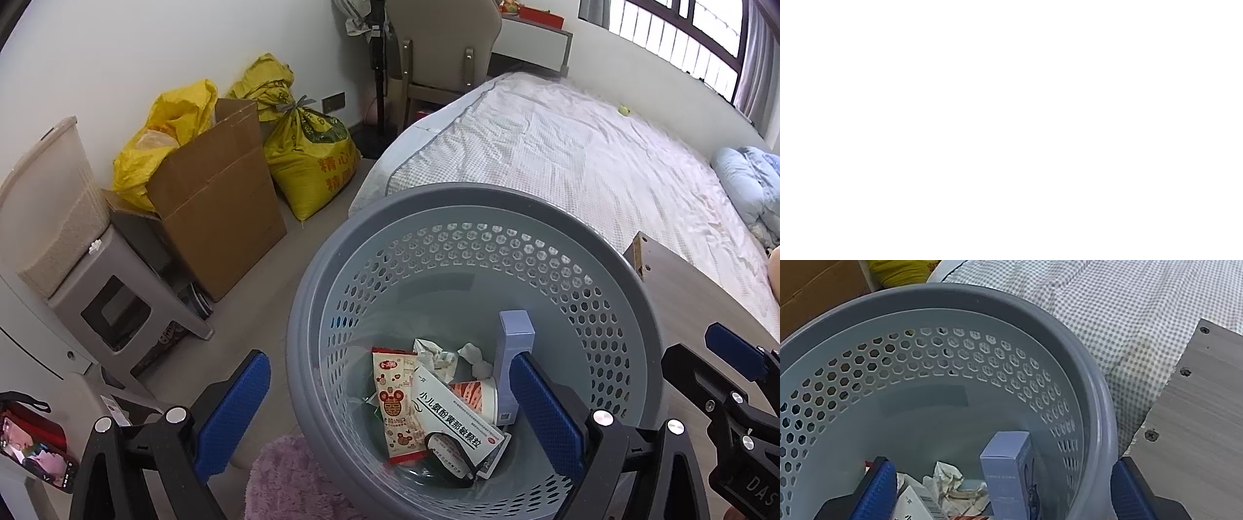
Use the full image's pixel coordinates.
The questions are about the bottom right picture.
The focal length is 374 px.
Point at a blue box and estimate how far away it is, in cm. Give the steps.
Position in the image: (1011, 498)
Edge pixels: (992, 507), (1040, 497)
Apparent size = √((1040 - 992)² + (507 - 497)²) = 49 px
Physical size ≈ 4.3 cm
Depth = focal length × physical size / apparent size = 374 × 4.3 / 49 = 32.8 cm
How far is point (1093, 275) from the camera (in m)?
0.464
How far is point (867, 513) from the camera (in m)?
0.090
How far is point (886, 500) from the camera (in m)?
0.105
